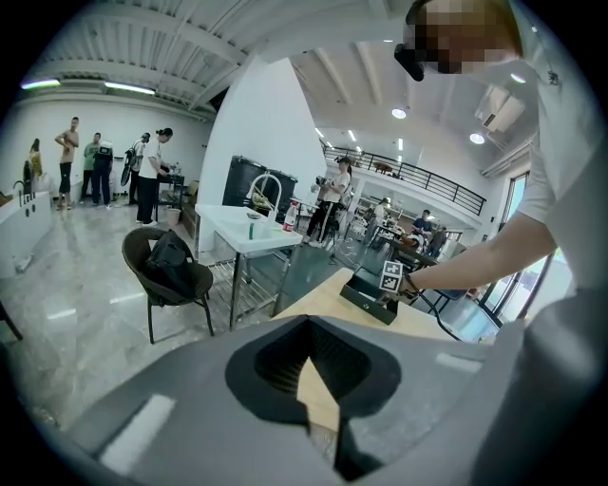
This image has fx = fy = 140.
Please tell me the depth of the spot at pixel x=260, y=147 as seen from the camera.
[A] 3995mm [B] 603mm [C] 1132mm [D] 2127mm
[D] 2127mm
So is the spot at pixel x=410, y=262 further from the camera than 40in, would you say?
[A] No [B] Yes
[B] Yes
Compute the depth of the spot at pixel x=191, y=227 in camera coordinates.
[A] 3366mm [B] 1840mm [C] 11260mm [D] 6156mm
[B] 1840mm
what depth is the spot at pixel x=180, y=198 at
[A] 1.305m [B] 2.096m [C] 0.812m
[B] 2.096m
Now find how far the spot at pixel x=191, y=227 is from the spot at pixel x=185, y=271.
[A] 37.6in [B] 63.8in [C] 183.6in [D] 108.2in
[B] 63.8in
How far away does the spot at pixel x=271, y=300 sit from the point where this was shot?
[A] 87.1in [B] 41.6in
[B] 41.6in
